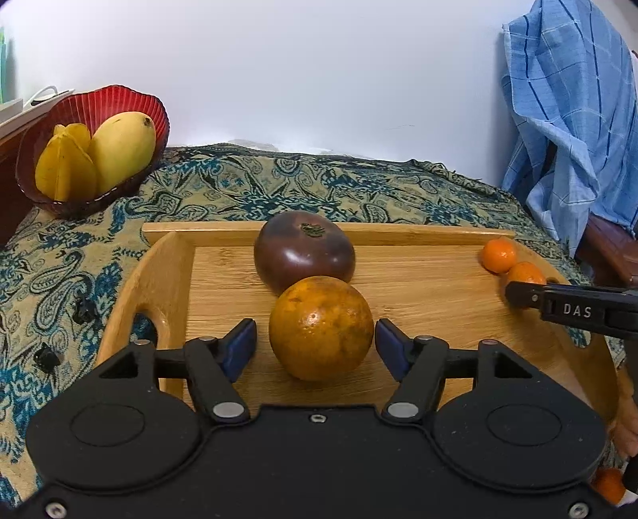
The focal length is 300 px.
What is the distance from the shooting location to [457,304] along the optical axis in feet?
0.716

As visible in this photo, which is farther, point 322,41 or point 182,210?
point 322,41

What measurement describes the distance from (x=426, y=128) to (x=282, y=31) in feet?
1.170

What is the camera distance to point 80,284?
172 mm

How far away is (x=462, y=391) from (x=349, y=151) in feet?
1.684

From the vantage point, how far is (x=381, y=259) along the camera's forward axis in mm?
245

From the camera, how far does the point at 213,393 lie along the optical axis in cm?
6.6

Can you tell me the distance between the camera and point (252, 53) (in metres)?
0.425

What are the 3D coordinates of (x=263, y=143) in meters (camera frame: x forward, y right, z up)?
(0.528, -0.102, 0.202)

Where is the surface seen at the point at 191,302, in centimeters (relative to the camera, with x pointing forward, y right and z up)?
(18.0, -8.3, -3.3)

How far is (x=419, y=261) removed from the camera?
0.253 meters

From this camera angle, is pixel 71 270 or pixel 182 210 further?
pixel 182 210

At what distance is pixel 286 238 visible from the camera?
17.6 centimetres

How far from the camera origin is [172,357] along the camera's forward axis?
0.290ft

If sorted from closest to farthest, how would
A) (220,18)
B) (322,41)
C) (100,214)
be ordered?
(100,214) → (220,18) → (322,41)

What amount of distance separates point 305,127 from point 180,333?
1.549 feet

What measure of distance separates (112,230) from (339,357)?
0.238 meters

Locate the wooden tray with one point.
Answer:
(419, 280)
